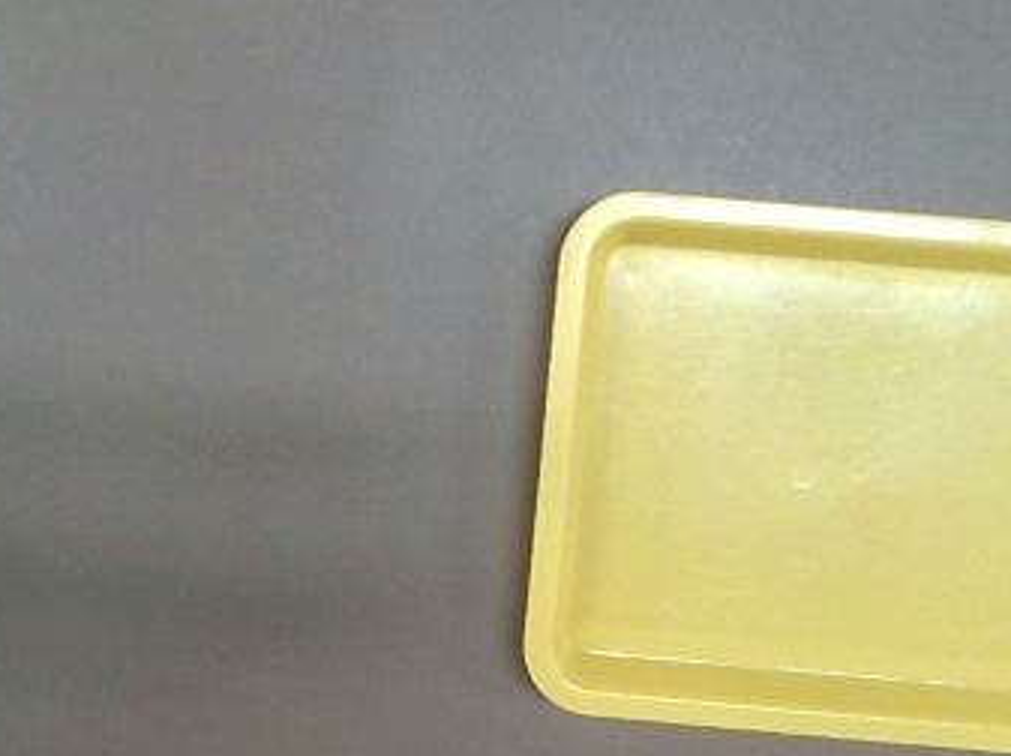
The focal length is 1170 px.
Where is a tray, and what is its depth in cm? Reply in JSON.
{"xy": [880, 475], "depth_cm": 59.6}
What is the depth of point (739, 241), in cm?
57.0
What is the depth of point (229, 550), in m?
0.620
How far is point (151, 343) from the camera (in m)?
0.602
